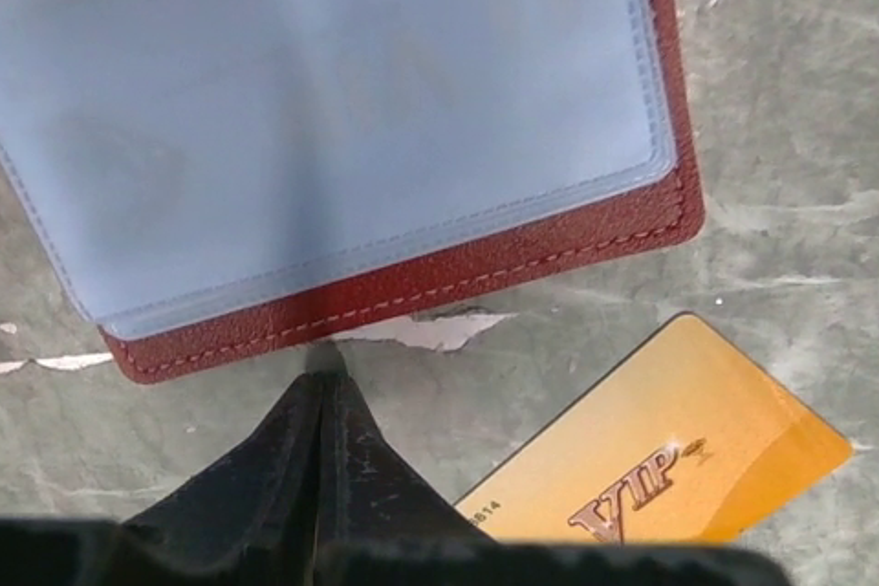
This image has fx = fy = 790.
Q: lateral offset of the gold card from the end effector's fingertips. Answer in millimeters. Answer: right: 67 mm
